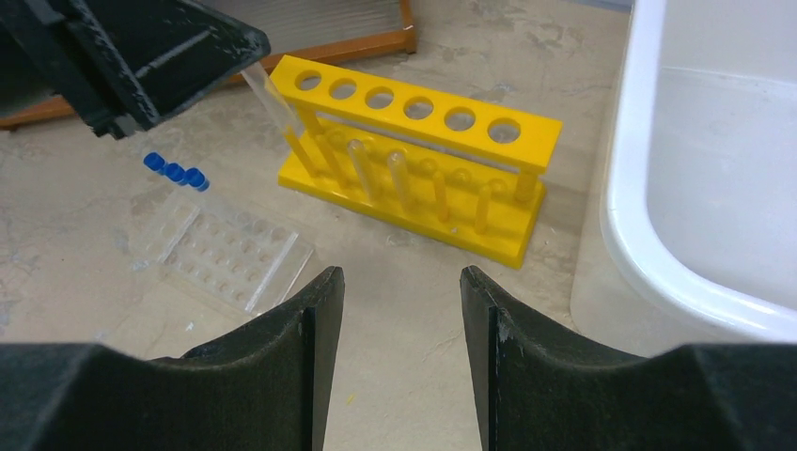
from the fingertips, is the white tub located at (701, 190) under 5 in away no
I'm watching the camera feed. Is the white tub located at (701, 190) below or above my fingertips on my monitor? above
